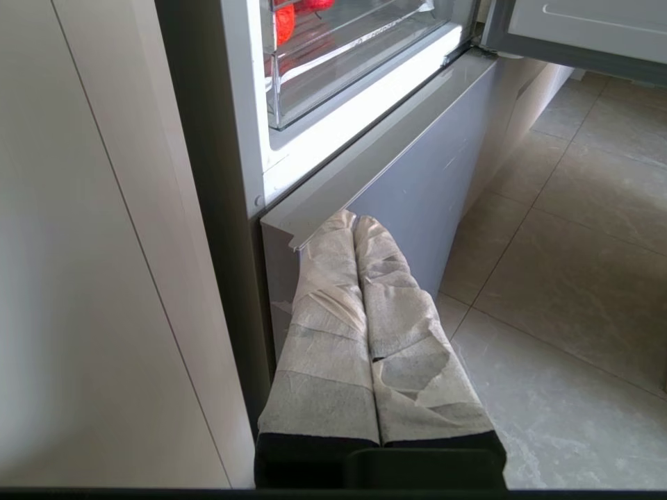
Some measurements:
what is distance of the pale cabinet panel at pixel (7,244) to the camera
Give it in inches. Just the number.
10.2
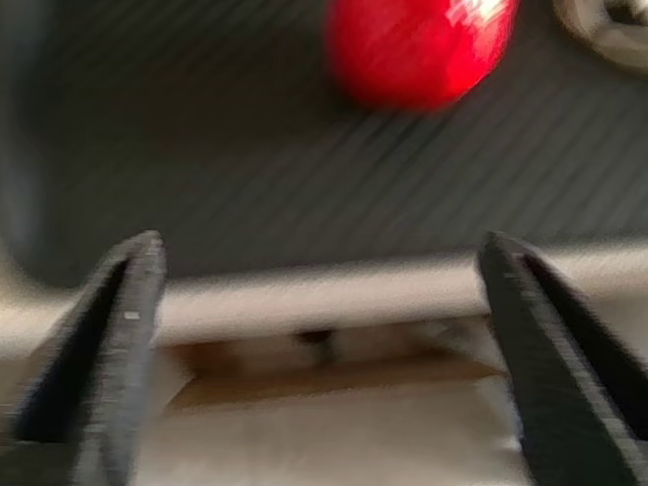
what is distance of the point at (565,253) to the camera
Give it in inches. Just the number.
11.8
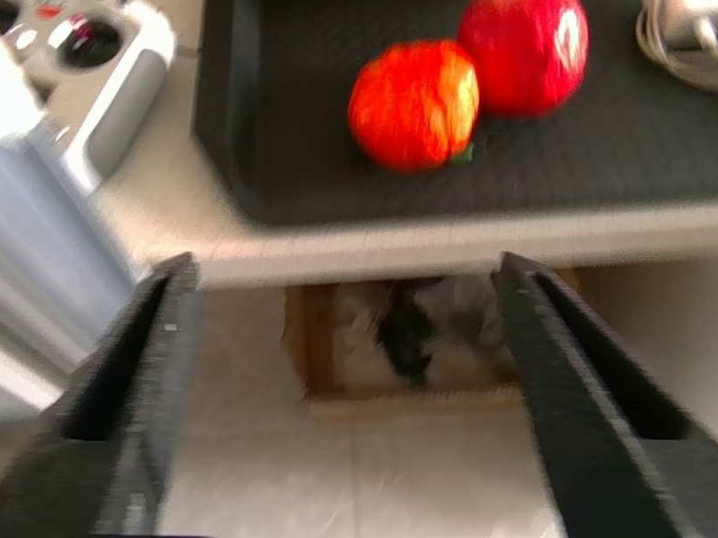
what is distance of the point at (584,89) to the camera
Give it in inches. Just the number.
16.3
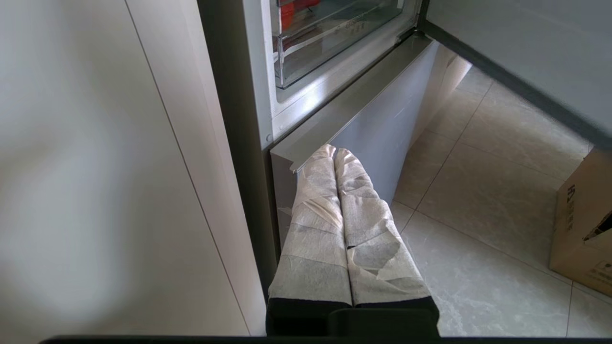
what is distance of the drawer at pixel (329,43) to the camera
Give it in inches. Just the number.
21.7
